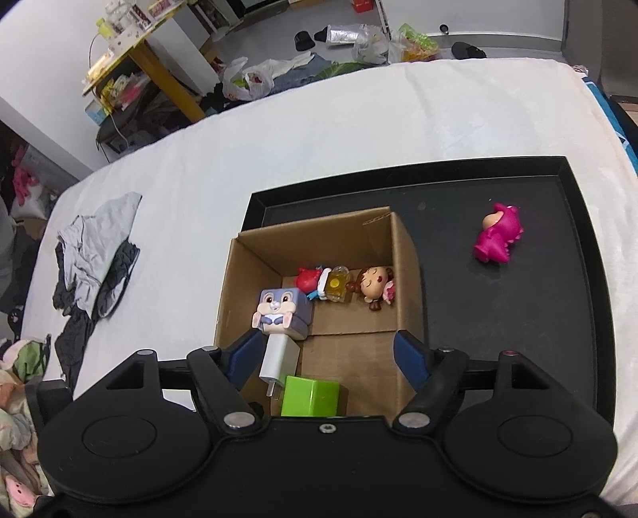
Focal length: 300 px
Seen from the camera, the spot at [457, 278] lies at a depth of 11.4 inches.
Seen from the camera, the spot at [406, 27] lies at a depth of 39.5 inches.
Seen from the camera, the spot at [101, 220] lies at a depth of 22.7 inches.
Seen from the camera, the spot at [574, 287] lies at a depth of 9.3 inches.
